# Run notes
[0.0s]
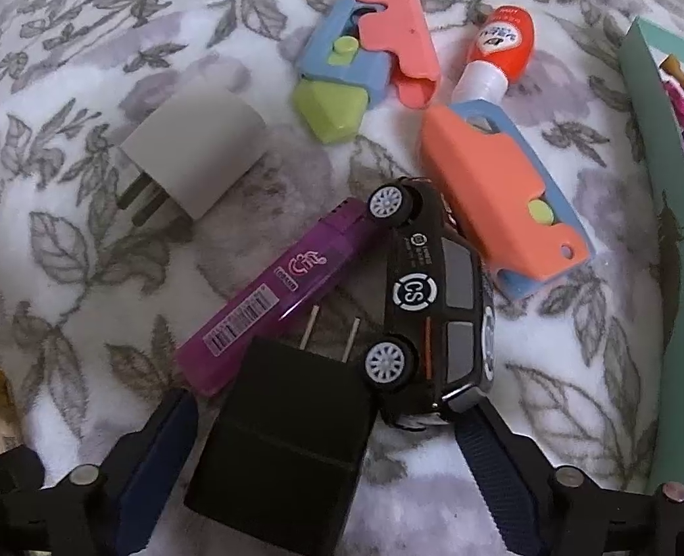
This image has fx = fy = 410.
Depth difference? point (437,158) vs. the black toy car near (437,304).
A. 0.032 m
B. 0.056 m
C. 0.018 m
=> A.
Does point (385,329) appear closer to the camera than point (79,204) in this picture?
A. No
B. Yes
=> B.
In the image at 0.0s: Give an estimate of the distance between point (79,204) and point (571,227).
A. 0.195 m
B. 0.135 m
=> A.
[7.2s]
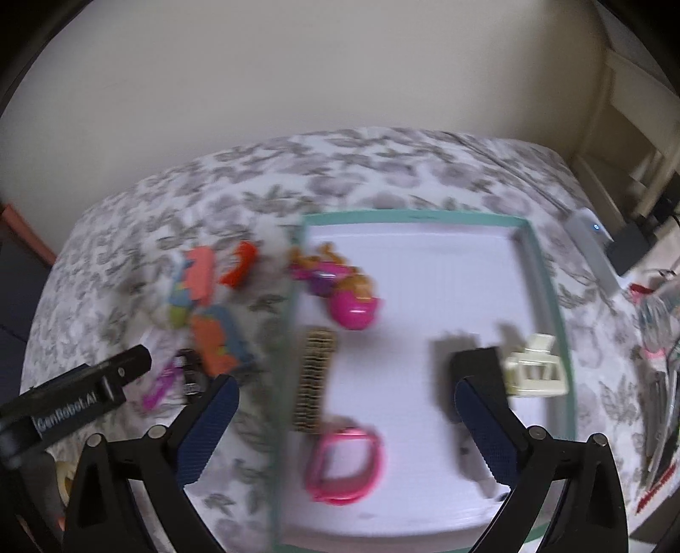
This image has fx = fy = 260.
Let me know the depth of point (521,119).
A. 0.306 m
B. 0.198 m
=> A.
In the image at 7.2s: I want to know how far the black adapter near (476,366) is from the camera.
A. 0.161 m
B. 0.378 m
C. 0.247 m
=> A.
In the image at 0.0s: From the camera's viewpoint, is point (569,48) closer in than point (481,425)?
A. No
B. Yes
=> A.
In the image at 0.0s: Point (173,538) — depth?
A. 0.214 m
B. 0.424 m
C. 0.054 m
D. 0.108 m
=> D.
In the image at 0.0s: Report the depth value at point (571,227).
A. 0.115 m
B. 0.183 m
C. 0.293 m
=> A.
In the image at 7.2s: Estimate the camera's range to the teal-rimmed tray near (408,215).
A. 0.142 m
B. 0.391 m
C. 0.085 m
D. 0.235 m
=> D.
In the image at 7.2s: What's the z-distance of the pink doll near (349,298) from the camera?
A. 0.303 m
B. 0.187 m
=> B.
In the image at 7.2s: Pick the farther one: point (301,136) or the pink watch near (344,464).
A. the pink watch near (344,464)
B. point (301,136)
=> B.
